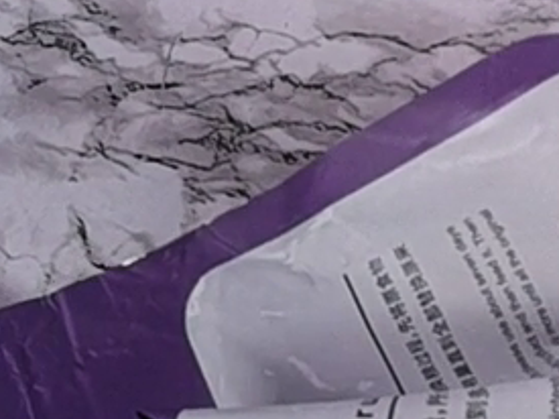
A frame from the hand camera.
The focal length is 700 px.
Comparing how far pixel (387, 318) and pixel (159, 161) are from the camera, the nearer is pixel (387, 318).
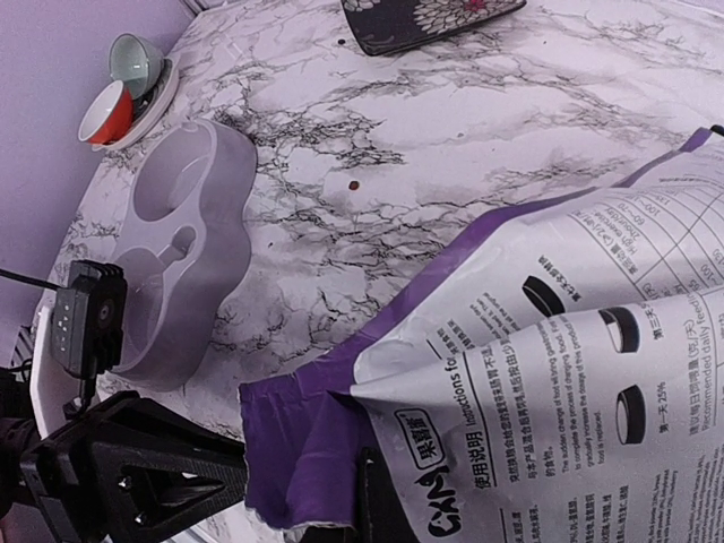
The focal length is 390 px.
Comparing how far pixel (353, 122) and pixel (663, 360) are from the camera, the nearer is pixel (663, 360).
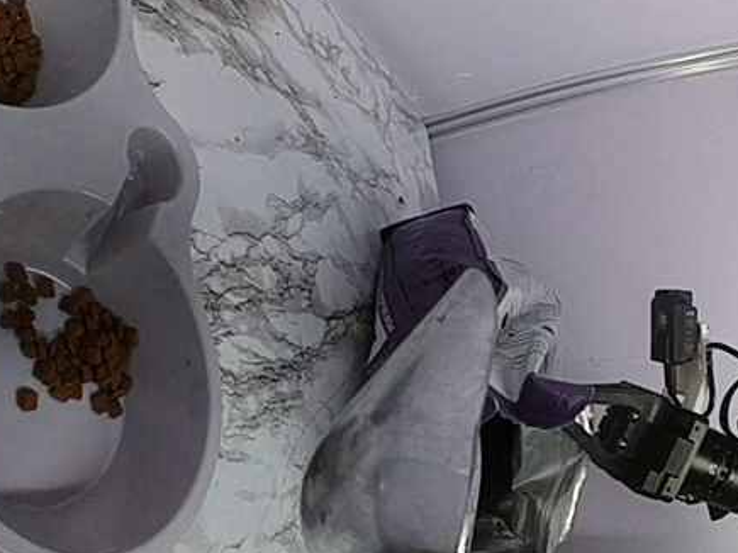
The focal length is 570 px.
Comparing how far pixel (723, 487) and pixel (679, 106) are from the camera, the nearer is pixel (723, 487).
